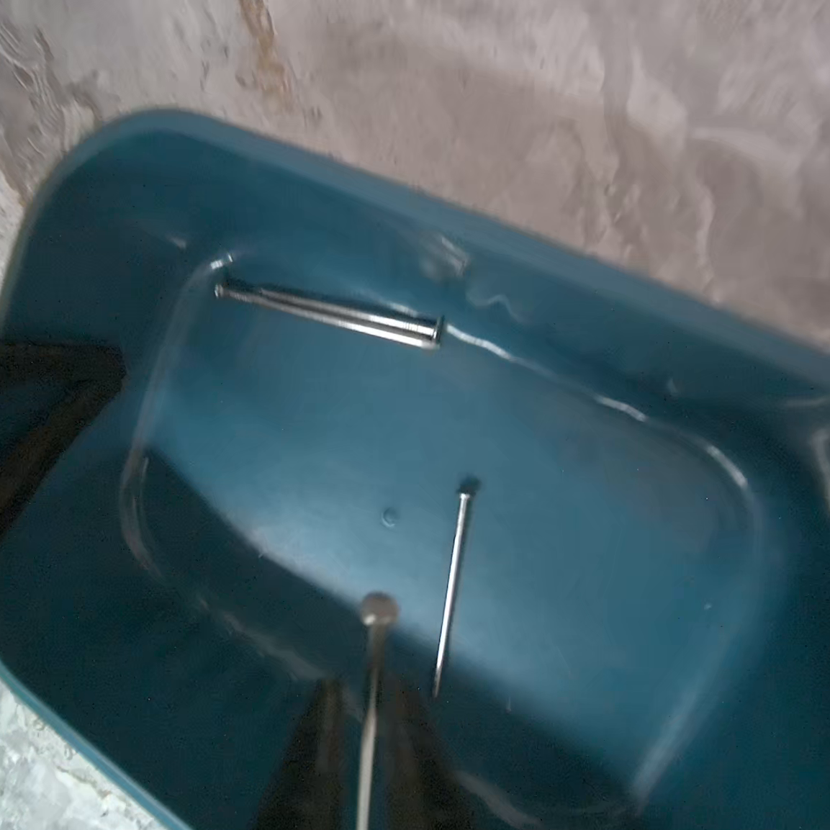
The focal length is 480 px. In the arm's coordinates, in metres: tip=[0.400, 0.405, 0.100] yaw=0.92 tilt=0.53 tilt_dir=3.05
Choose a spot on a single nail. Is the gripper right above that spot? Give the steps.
Single nail: at (453, 585)
Spot straight below the gripper: (445, 579)
Error right in the picture ≈ 0.003 m
Error up in the picture ≈ -0.001 m
Picture right, in the arm's axes = (cos(yaw), sin(yaw)) = (cos(0.92), sin(0.92)) = (0.606, 0.796)
Picture up, in the arm's axes = (-sin(yaw), cos(yaw)) = (-0.796, 0.606)
Move = error right × picture right + error up × picture up = 0.003 × (0.606, 0.796) + (-0.001) × (-0.796, 0.606) = (0.003, 0.002) m
Goal = tip + move = (0.400, 0.405) + (0.003, 0.002) = (0.403, 0.407) m
Distance to move = √(0.003² + 0.002²) = 0.004 m
Lined up (within 0.02 m)? 0.004 < 0.02, so yes
